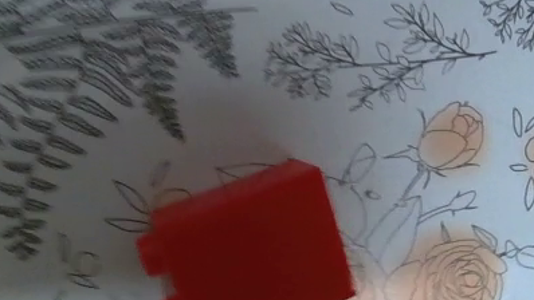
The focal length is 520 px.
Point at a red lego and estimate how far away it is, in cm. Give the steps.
Position in the image: (248, 252)
Opposite edges: (172, 285), (335, 224)
Size in pixels = √((335 - 172)² + (285 - 224)²) = 174 px
Actual size ≈ 3.8 cm
Distance = focal length × actual size / size in pixels = 520 × 3.8 / 174 = 11.4 cm
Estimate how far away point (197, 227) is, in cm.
11.0
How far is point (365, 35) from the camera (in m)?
0.13
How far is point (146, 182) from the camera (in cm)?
12.3
